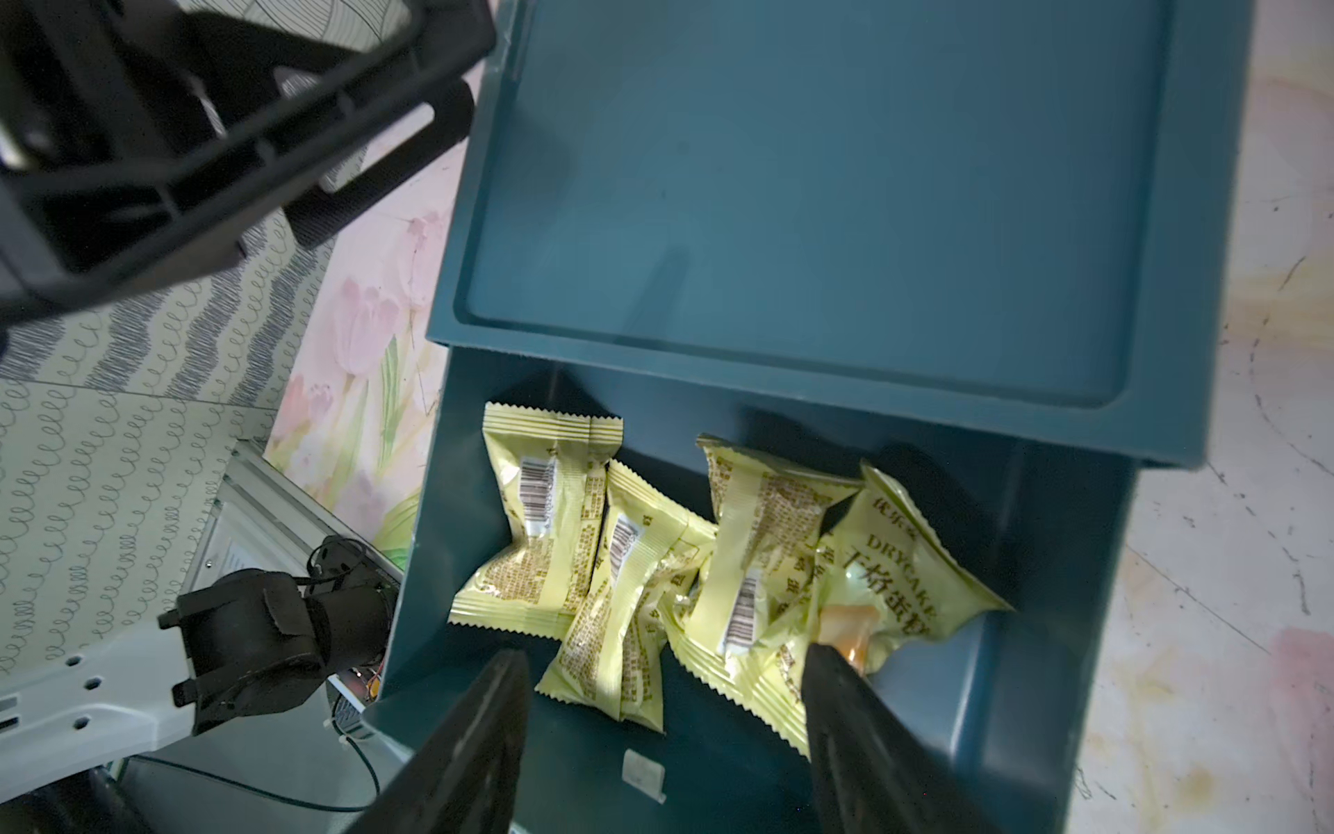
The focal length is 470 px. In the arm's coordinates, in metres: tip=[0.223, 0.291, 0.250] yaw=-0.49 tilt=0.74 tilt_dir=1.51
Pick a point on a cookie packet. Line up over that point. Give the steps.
Cookie packet: pixel (549, 450)
Where the gripper would land: (727, 618)
Error right in the picture ~ -0.068 m
Error up in the picture ~ 0.052 m
Picture right, in the arm's axes = (cos(yaw), sin(yaw)) = (cos(-0.49), sin(-0.49)) = (0.882, -0.471)
Picture up, in the arm's axes = (-sin(yaw), cos(yaw)) = (0.471, 0.882)
Move = error right * picture right + error up * picture up = -0.068 * (0.882, -0.471) + 0.052 * (0.471, 0.882) = (-0.035, 0.078) m
New position = tip + move = (0.223, 0.291) + (-0.035, 0.078) = (0.188, 0.369) m
Distance to move = sqrt((-0.035)**2 + 0.078**2) = 0.085 m
Lined up to begin with (within 0.02 m)? 0.085 >= 0.02, so no
